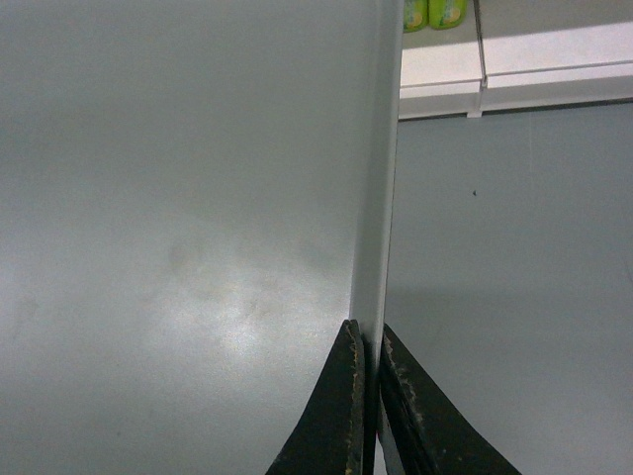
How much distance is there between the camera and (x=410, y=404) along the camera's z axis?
0.071 m

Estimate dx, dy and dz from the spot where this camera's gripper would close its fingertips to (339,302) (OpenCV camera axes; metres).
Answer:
(-0.005, -0.007, 0.007)

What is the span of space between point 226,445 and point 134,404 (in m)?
0.029

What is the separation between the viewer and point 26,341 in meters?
0.121

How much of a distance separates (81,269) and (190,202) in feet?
0.132

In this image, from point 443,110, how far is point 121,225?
108.6cm

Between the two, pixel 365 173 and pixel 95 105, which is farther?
pixel 95 105

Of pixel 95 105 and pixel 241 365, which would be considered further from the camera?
pixel 95 105

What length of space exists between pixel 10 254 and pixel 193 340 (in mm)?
76

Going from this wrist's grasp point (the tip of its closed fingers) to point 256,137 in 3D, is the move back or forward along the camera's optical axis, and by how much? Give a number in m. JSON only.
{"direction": "forward", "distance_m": 0.028}

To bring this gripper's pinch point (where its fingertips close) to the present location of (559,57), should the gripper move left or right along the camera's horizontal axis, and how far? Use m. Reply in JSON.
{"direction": "right", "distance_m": 0.550}

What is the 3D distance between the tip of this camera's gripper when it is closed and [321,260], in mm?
24

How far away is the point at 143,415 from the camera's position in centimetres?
10.7

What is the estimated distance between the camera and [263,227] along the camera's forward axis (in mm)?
118

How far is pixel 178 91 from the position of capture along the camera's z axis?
0.461 ft

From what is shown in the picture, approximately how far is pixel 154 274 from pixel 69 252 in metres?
0.032

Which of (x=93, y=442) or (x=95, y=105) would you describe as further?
(x=95, y=105)

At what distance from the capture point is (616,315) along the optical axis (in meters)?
0.843

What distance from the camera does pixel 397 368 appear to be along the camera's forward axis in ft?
0.260

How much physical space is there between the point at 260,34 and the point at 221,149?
0.159 ft

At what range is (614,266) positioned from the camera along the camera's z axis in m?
0.870

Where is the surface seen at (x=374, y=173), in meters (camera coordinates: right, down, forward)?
(0.015, -0.021, 0.118)

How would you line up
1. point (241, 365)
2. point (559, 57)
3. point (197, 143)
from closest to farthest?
point (241, 365) < point (197, 143) < point (559, 57)

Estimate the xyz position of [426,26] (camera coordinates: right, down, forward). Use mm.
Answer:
(281, -604, 1087)

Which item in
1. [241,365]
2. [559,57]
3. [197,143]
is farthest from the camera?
[559,57]

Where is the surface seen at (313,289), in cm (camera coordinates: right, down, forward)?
(-0.3, 1.2, 11.0)

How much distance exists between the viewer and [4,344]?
122mm
